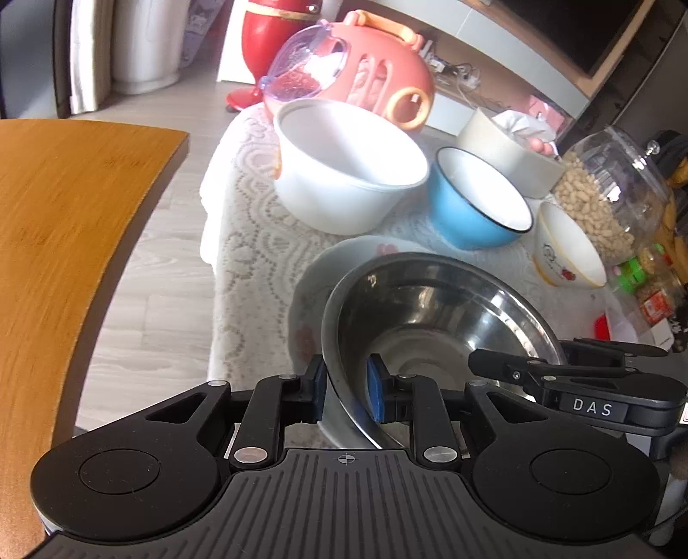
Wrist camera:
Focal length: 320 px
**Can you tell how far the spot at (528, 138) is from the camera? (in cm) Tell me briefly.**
Close to 43.8 centimetres.

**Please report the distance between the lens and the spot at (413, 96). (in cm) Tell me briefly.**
Approximately 32.5 centimetres.

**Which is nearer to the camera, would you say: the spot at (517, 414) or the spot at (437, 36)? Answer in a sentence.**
The spot at (517, 414) is nearer the lens.

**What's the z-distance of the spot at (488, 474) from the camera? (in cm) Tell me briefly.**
Somewhere near 5.0 centimetres.

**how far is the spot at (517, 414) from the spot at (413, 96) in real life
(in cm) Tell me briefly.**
~35.9 centimetres

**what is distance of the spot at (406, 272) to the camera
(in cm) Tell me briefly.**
Close to 21.3 centimetres.

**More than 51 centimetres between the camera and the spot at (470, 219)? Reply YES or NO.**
NO

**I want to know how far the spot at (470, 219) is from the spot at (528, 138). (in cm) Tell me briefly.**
About 29.6 centimetres apart.

